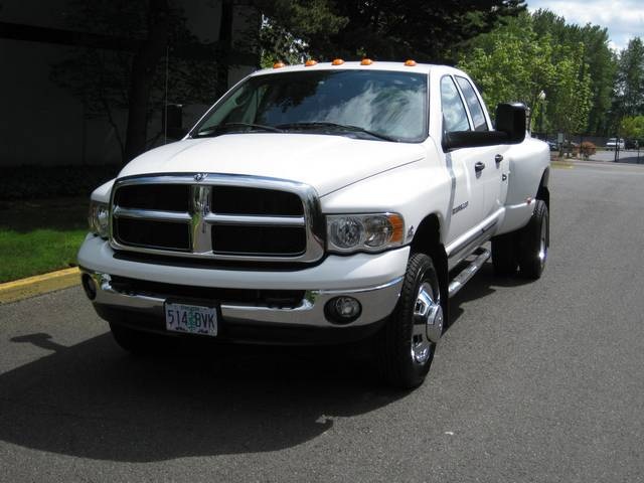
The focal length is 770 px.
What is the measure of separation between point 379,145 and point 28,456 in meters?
2.67

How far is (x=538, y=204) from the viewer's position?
8.04 metres

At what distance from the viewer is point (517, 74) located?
48781mm

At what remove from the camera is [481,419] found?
4.32 m

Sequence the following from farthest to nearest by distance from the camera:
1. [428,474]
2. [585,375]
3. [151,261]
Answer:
1. [585,375]
2. [151,261]
3. [428,474]

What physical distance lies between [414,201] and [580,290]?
3.99 meters

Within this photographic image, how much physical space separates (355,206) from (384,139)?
1094mm

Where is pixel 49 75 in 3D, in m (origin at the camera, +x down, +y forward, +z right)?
(-3.31, 15.32, -5.44)

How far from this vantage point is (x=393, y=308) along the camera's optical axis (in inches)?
167

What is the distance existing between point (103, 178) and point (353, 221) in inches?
448

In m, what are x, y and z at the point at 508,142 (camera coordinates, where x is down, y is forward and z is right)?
(-0.75, 5.83, 1.42)

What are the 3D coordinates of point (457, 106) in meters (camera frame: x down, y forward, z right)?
(-1.08, 6.13, 1.08)

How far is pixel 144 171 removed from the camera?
4.39m

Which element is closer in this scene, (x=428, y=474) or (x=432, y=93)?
(x=428, y=474)

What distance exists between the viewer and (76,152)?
16.4 metres

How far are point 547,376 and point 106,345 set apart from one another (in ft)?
10.3

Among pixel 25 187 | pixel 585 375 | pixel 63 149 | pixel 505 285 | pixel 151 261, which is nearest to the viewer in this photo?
pixel 151 261

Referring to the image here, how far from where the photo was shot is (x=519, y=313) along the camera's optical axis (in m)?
6.75

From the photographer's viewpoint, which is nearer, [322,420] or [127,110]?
[322,420]

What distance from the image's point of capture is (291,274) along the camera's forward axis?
400 cm

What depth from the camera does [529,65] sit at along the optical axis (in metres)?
51.4

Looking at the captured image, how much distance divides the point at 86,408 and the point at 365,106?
2695mm
